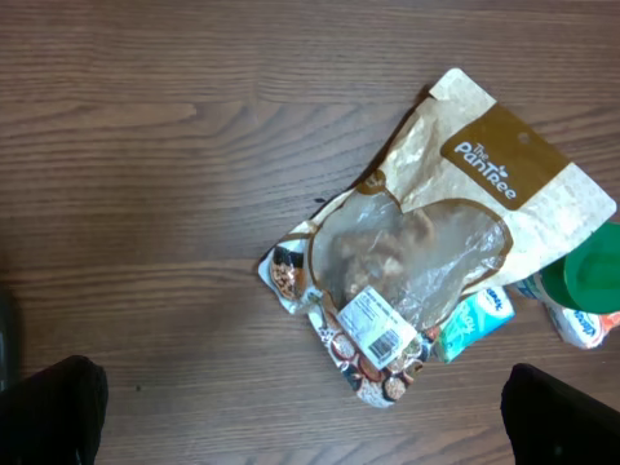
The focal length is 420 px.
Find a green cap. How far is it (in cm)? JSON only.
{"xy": [593, 279], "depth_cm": 28.7}
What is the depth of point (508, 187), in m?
0.291
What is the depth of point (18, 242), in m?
0.308
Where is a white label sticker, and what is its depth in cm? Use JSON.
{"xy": [381, 333], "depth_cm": 29.2}
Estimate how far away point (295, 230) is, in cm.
33.8
